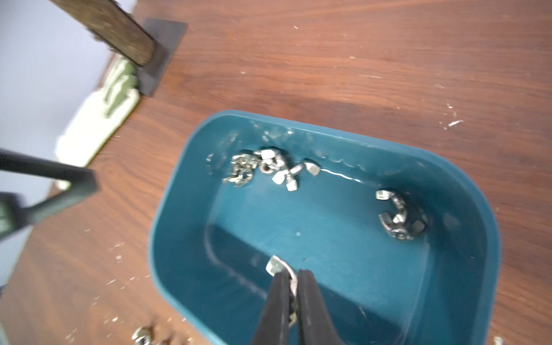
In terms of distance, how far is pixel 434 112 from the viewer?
0.610 feet

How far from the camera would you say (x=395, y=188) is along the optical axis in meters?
0.170

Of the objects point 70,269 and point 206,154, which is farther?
point 70,269

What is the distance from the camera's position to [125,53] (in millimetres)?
357

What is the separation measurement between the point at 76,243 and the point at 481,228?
53.5 cm

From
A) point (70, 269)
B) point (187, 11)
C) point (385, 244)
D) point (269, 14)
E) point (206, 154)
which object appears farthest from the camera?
point (187, 11)

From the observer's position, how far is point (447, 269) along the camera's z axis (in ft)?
0.451

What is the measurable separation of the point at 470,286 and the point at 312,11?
1.073 ft

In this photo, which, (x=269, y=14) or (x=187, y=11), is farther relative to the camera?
(x=187, y=11)

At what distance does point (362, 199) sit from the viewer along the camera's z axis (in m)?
0.185

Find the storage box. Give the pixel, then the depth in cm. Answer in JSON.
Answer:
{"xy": [178, 191], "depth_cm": 20.1}

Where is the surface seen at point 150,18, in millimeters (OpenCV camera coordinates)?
(-308, -331, 441)

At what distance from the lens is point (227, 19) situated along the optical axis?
34.0 centimetres

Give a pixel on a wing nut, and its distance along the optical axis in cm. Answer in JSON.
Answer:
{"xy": [276, 265], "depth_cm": 18.3}

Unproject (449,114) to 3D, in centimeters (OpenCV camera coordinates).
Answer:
(15.4, -5.2, 18.1)

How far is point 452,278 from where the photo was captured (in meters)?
0.128

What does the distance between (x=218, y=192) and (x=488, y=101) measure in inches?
11.25

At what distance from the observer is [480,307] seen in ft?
0.317

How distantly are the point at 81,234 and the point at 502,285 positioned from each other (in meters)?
0.554
